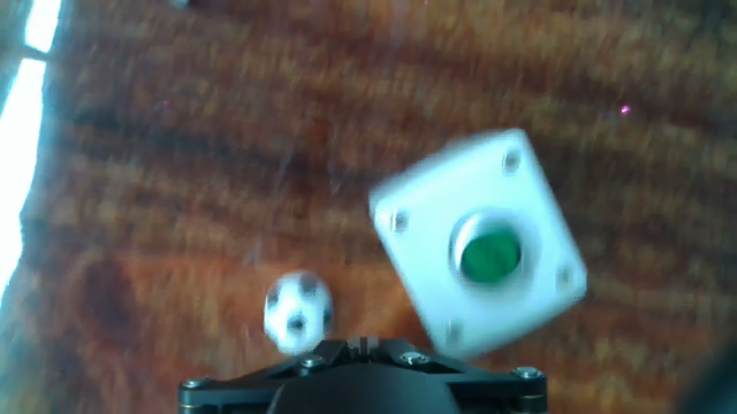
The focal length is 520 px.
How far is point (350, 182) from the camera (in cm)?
28.8
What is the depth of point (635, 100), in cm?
28.3
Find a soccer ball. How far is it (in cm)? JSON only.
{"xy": [297, 306], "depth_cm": 29.3}
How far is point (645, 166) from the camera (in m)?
0.29
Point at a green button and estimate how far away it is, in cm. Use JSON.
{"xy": [492, 252], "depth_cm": 20.8}
